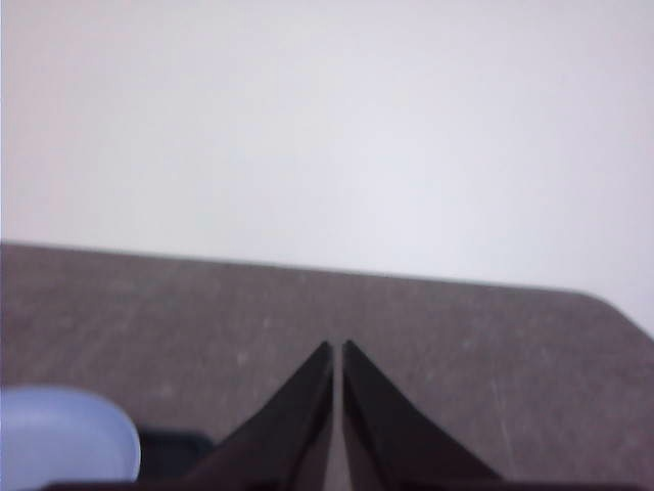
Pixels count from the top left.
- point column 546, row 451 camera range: 43 centimeters
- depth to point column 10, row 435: 37 centimeters
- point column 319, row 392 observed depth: 9 centimeters
